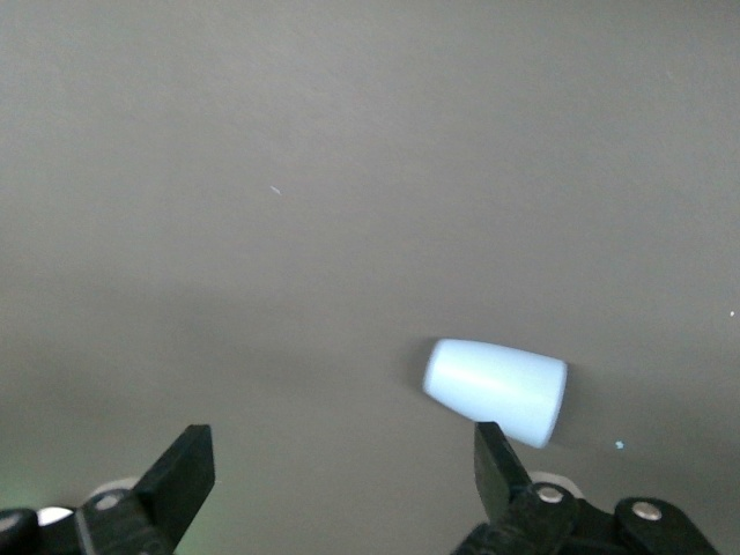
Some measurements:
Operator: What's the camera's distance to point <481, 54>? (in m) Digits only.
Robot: 0.396
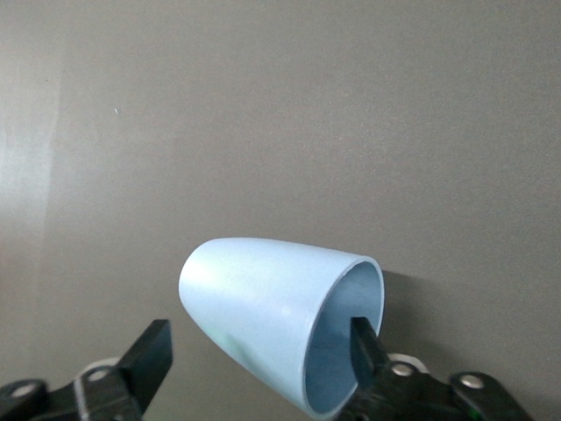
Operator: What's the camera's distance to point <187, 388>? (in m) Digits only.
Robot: 0.275
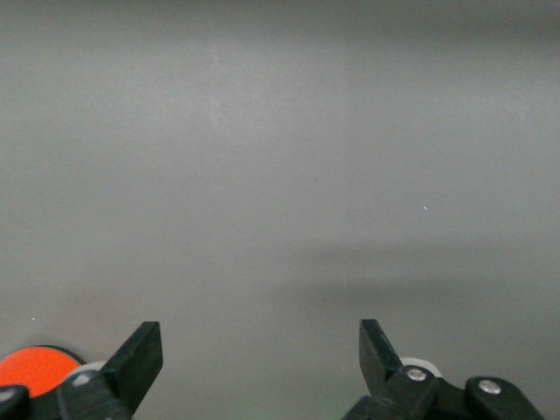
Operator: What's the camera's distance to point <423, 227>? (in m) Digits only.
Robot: 0.579
